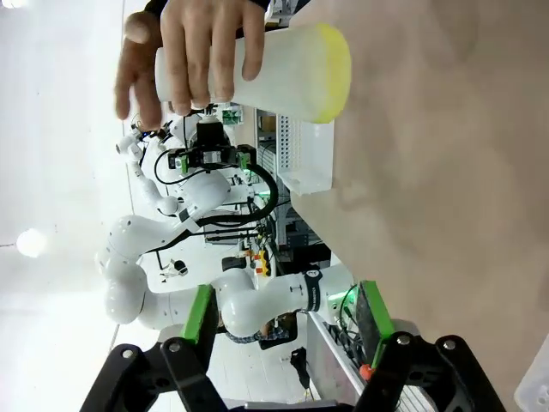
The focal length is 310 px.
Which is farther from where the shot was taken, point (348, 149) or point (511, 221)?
point (348, 149)

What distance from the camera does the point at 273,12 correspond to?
3.467ft

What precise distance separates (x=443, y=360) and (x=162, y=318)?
2.661 ft

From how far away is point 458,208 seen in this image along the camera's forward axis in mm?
308

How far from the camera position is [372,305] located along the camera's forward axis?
4.58 inches

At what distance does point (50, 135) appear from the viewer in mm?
3669

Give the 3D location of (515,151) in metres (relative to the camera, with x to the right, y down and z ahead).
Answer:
(0.221, -0.055, 0.221)

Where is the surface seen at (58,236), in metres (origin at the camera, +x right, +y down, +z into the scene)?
(-3.510, 0.405, 4.117)

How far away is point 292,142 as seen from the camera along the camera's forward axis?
2.650 ft

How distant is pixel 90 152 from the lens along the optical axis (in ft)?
12.751

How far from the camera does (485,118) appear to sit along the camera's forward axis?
0.252 m

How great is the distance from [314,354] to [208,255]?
352.2 cm

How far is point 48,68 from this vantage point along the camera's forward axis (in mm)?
3363

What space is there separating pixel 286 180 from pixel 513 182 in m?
0.559

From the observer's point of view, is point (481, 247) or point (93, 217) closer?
point (481, 247)

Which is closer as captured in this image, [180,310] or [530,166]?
[530,166]

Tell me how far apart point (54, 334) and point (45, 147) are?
8.938ft

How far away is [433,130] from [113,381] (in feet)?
1.257

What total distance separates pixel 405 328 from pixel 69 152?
493.7 cm

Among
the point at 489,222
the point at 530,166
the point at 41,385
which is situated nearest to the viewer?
the point at 530,166

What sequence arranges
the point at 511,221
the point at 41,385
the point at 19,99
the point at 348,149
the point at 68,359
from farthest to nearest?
1. the point at 19,99
2. the point at 68,359
3. the point at 41,385
4. the point at 348,149
5. the point at 511,221

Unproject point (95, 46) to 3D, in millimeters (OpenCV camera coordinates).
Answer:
(-2586, -2351, 3446)

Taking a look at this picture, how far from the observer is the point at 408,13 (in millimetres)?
328
